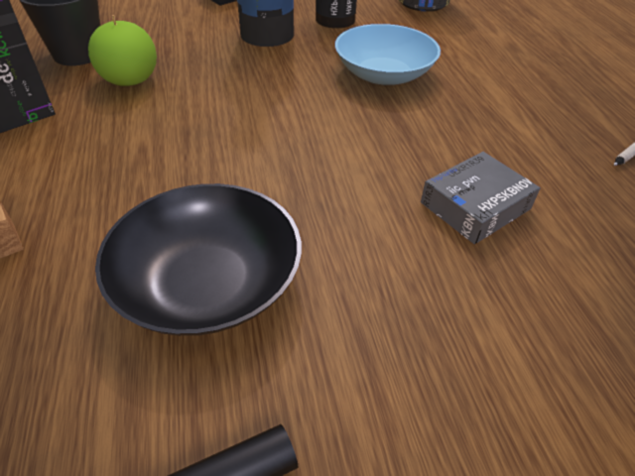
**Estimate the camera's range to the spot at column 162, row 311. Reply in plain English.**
Depth: 14.7 inches.

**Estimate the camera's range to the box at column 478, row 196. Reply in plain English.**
Depth: 17.3 inches.

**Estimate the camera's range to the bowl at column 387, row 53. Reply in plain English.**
Depth: 26.3 inches.

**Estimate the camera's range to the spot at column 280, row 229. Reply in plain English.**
Depth: 16.2 inches.

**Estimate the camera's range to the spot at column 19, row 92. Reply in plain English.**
Depth: 20.7 inches.

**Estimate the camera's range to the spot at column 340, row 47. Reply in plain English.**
Depth: 24.9 inches.

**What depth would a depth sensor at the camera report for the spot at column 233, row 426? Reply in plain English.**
Roughly 12.6 inches.

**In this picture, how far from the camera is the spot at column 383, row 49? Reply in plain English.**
Its depth is about 26.3 inches.

